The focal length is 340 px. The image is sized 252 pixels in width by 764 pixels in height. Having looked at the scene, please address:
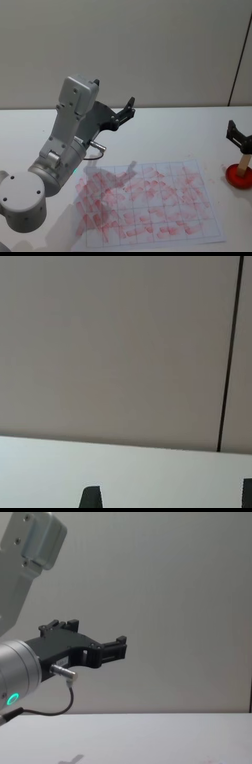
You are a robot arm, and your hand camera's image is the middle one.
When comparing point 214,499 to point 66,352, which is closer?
point 214,499

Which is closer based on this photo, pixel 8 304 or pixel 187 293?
pixel 187 293

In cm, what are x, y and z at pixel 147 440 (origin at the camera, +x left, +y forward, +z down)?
(-2.9, 44.6, 7.9)

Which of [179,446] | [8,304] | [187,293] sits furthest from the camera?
[179,446]

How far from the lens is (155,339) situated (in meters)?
0.379

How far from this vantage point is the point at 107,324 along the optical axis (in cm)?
38.2

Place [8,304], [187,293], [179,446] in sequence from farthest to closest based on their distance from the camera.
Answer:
1. [179,446]
2. [8,304]
3. [187,293]

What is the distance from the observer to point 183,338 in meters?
0.373

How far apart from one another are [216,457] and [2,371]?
0.287m

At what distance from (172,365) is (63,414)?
0.526 ft

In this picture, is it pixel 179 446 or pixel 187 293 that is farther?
pixel 179 446

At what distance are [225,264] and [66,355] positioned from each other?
204 millimetres

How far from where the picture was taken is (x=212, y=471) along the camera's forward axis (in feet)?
1.275

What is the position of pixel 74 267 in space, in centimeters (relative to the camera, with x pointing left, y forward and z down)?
(5.1, 36.0, -11.7)

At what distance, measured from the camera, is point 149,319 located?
37.0cm

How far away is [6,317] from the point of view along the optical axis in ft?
1.315

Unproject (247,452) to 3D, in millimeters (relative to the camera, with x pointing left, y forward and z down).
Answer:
(-161, 425, 92)

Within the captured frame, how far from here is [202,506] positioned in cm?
34.9

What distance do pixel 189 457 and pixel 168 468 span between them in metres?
0.032

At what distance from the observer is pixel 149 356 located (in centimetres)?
39.0

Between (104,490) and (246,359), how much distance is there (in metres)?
0.217

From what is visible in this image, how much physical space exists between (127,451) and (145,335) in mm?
149

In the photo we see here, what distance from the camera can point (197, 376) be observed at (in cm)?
39.1
